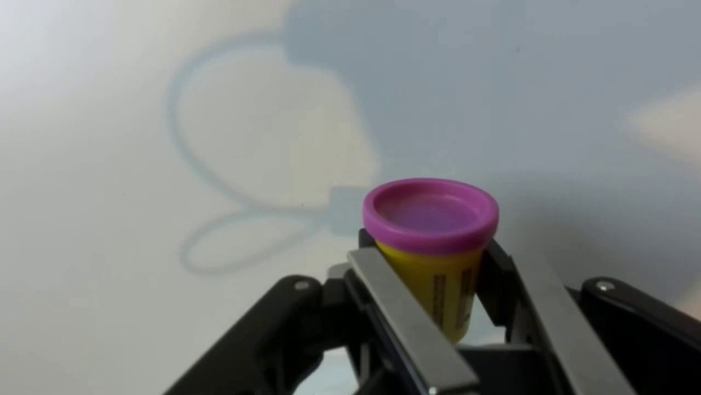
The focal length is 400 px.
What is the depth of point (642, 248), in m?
0.192
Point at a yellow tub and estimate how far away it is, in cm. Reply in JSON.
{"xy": [441, 272], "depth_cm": 12.9}
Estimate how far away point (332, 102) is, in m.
0.207
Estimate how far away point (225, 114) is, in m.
0.223
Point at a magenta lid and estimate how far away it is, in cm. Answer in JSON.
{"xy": [431, 217], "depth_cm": 14.3}
